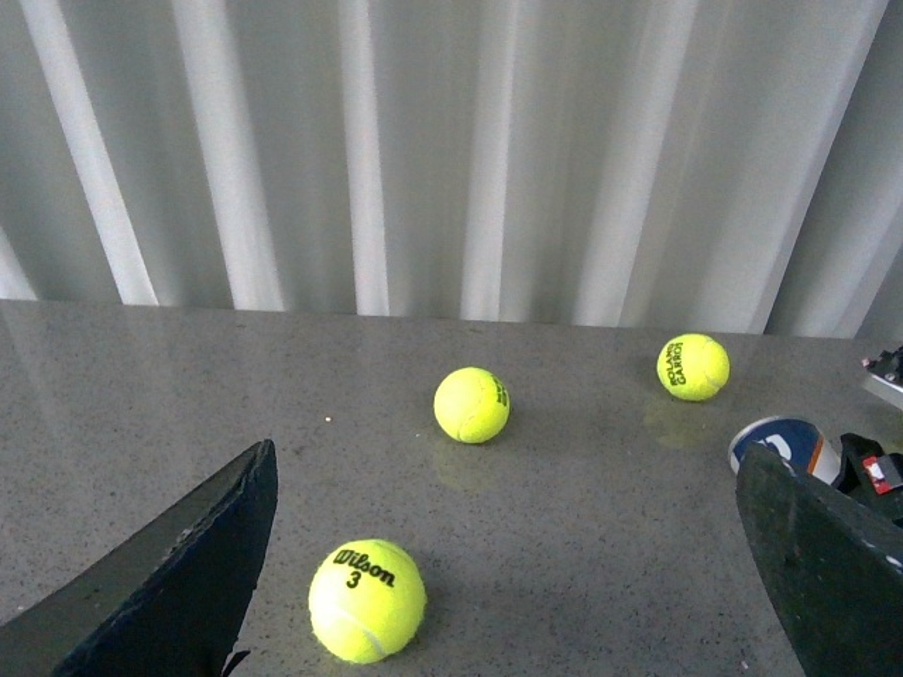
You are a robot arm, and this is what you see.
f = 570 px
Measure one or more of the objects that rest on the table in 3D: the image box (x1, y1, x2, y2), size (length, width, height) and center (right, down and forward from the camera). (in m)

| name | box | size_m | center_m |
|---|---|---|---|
| yellow tennis ball | [309, 539, 426, 664] | [0.064, 0.049, 0.065] | [-0.048, 0.162, 0.328] |

